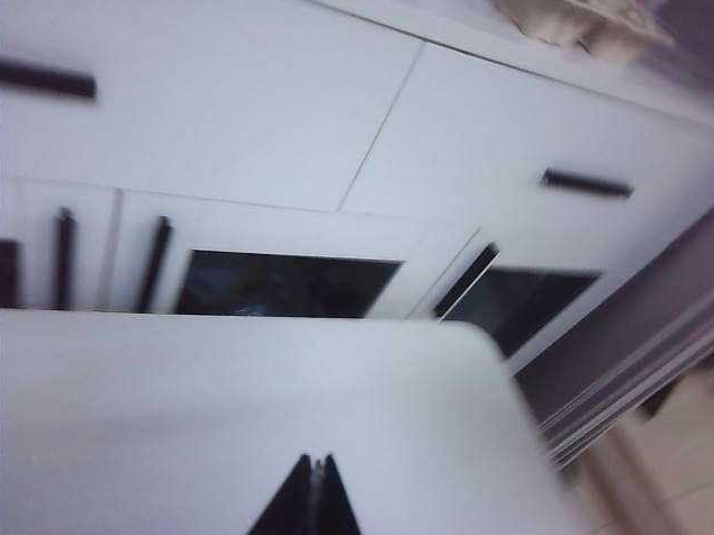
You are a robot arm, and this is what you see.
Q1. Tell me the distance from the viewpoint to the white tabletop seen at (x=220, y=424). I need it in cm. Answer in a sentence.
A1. Its depth is about 45.0 cm.

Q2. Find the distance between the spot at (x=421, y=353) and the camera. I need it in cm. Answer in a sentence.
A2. It's about 60.8 cm away.

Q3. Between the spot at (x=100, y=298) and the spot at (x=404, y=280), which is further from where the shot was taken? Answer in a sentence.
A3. I'd go with the spot at (x=404, y=280).

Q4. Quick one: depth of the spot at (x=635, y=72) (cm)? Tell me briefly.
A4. Depth: 54.2 cm.

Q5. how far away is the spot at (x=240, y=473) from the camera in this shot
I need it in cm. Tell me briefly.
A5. 42.9 cm, roughly.

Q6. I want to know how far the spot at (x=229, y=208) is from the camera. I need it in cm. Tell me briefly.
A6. About 47.7 cm from the camera.

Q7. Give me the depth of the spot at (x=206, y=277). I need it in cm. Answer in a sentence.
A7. It's 54.4 cm away.

